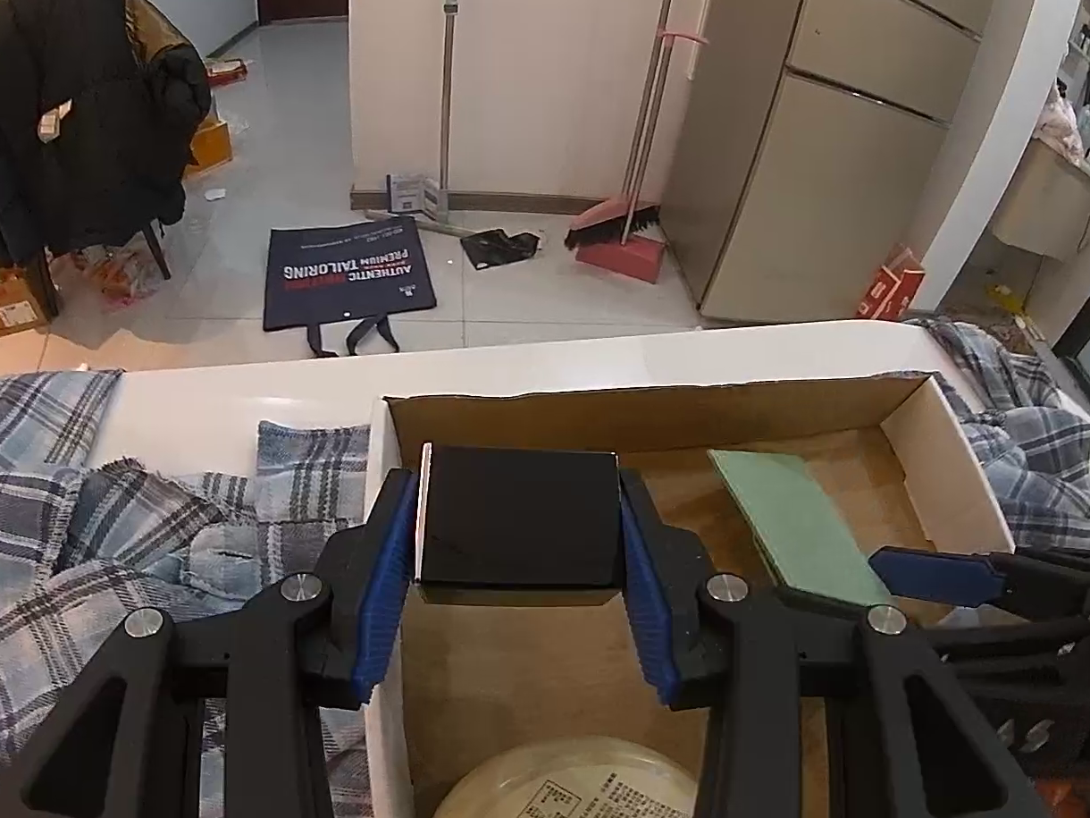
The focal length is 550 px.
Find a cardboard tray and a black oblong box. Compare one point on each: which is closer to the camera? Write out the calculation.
Cardboard tray: pixel (481, 678), depth ~ 14.4 cm
Black oblong box: pixel (506, 518), depth ~ 10.1 cm
Depths: 10.1 < 14.4
Closer to the camera: black oblong box
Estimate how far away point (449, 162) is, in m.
1.502
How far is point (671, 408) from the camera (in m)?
0.186
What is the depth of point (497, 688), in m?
0.142
